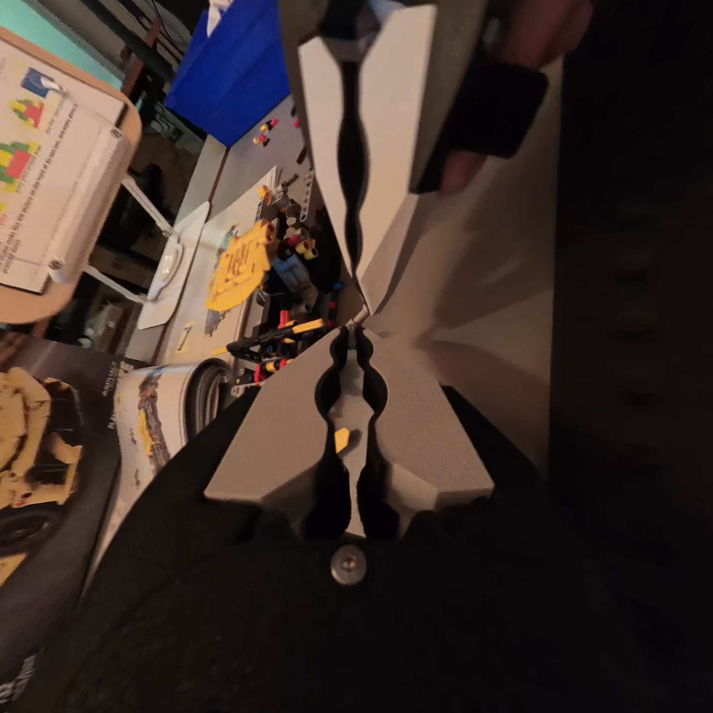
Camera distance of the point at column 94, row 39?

300.0 centimetres.

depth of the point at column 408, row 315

18.5 centimetres.

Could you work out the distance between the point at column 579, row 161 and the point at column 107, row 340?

419.2 centimetres.

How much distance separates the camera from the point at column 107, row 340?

324.6 centimetres.

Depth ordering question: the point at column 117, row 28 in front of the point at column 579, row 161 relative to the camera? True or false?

False.

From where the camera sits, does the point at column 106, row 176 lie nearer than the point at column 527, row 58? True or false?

False.

